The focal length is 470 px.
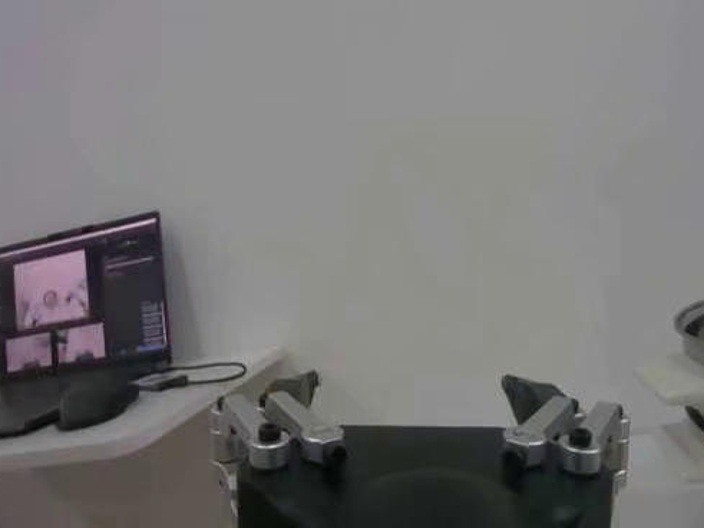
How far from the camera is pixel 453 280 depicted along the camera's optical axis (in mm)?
699

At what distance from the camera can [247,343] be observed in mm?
807

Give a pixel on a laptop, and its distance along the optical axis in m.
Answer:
(76, 309), 0.856 m

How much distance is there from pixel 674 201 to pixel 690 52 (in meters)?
0.200

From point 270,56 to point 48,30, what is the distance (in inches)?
17.73

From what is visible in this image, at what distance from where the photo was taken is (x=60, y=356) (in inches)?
33.85

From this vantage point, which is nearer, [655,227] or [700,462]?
[700,462]

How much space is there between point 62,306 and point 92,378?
0.646 ft

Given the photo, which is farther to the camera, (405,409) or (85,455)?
(405,409)

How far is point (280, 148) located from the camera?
780mm

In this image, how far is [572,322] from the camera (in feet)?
2.127

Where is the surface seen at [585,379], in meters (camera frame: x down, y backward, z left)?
(0.165, -0.645, -0.335)

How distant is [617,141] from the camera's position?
24.54 inches

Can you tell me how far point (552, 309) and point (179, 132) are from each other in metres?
0.675

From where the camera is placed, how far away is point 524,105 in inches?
26.05

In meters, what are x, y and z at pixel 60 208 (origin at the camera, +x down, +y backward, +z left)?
(-0.102, -0.916, 0.535)

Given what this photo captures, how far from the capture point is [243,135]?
80.0 cm

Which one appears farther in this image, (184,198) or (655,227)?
(184,198)
